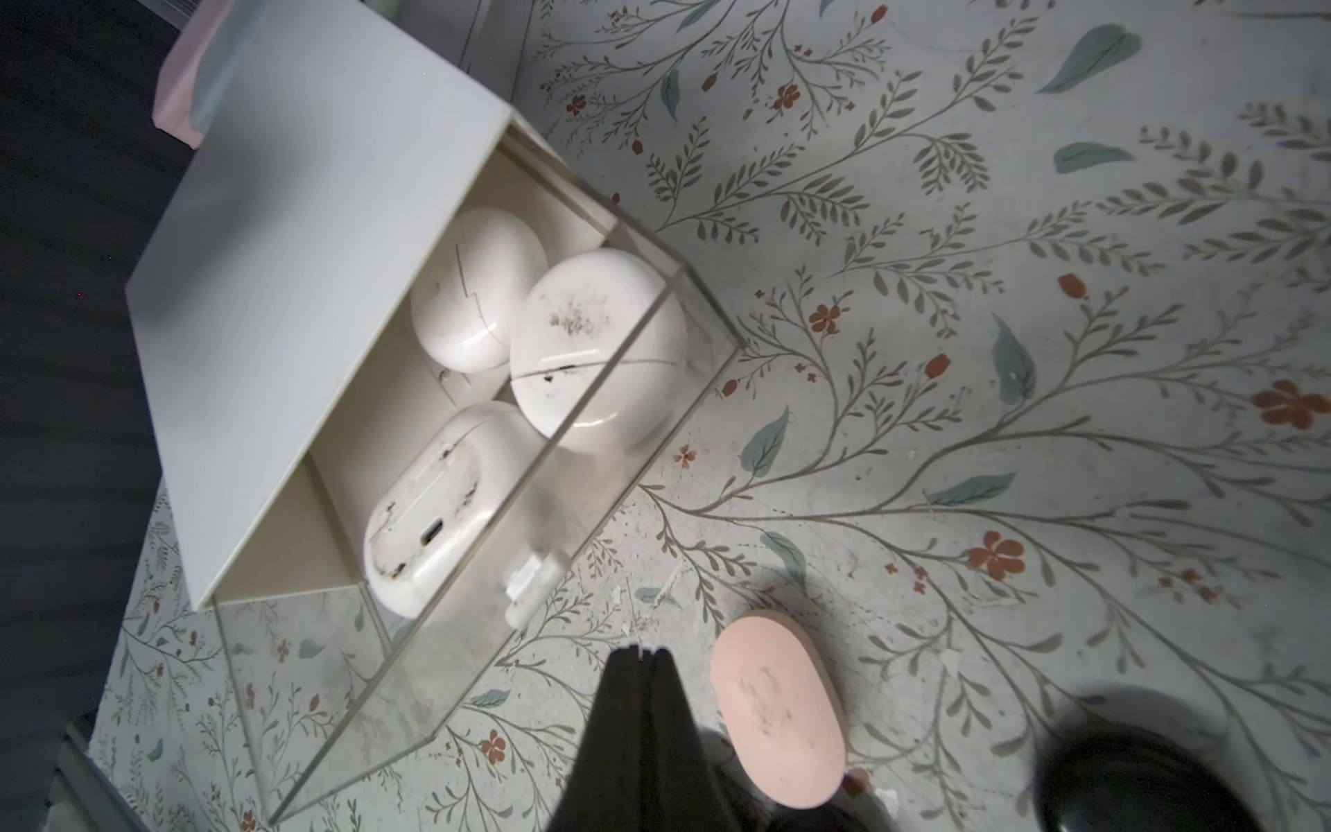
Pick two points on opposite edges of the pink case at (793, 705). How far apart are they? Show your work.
Actual size ≈ 4.3 cm
Endpoints: (727, 731), (836, 689)
Size in pixels = √((836 − 727)² + (731 − 689)²) = 117 px
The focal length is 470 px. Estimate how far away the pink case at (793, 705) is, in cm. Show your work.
Depth = focal length × actual size / size in pixels = 470 × 4.3 / 117 = 17.3 cm
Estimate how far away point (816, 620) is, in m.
0.191
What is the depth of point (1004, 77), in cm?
19.6
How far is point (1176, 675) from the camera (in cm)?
14.5
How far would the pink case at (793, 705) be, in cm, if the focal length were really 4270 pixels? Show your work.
Depth = focal length × actual size / size in pixels = 4270 × 4.3 / 117 = 156.9 cm
